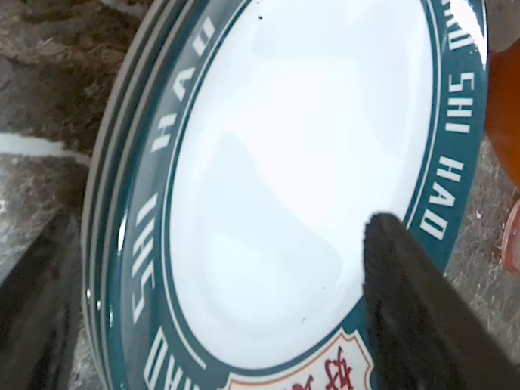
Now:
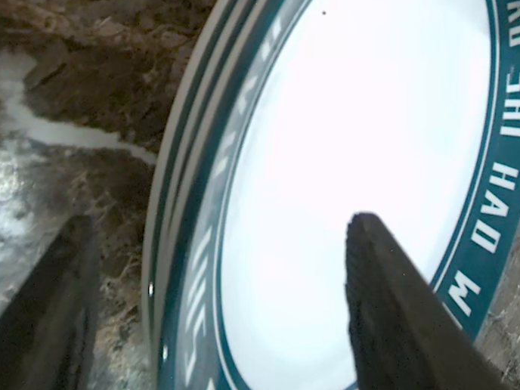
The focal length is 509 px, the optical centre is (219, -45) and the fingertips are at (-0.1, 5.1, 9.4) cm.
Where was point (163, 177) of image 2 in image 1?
[96, 178]
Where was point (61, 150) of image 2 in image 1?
[8, 158]
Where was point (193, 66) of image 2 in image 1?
[122, 76]
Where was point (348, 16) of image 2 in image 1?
[280, 27]
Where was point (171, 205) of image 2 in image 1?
[104, 204]
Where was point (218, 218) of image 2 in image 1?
[160, 208]
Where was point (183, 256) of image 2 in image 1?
[117, 251]
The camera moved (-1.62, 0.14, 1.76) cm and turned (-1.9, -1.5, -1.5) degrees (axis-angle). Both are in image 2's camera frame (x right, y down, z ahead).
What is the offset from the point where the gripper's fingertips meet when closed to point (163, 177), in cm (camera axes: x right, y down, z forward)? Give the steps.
In image 1: (96, 178)
Lens distortion: small
Without the rotation = (96, 178) rotated by (1.9, 1.5, 1.5) degrees = (106, 154)
Parallax in x = 106 - 163 = -57 px
Pixels from centre = 106 - 219 = -113 px
Depth = (focal length * move right - pixels from centre * move ahead) / parallax = (509 * (-1.62) - (-113) * 1.76) / (-57) = (-824.58 - (-198.88)) / (-57) = -625.7 / (-57) = 11.0 cm
Right of the camera: about -1.2 cm
Down from the camera: about 4.5 cm
From the fingertips = (right, down, depth) - fingertips = (-1.2, 4.5, 11.0) - (-0.1, 5.1, 9.4) = (-1.1, -0.6, 1.6) cm
Would closing now pinch that exact spot? no
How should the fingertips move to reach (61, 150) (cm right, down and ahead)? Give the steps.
In image 1: (8, 158)
Lens distortion: small
Without the rotation = (8, 158) rotated by (1.9, 1.5, 1.5) degrees = (21, 131)
Parallax in x = 21 - 61 = -40 px
Pixels from centre = 21 - 219 = -198 px
Depth = (focal length * move right - pixels from centre * move ahead) / parallax = (509 * (-1.62) - (-198) * 1.76) / (-40) = (-824.58 - (-348.48)) / (-40) = -476.1 / (-40) = 11.9 cm
Right of the camera: about -3.7 cm
Down from the camera: about 4.2 cm
From the fingertips = (right, down, depth) - fingertips = (-3.7, 4.2, 11.9) - (-0.1, 5.1, 9.4) = (-3.6, -0.9, 2.5) cm
Would closing now pinch that exact spot? no
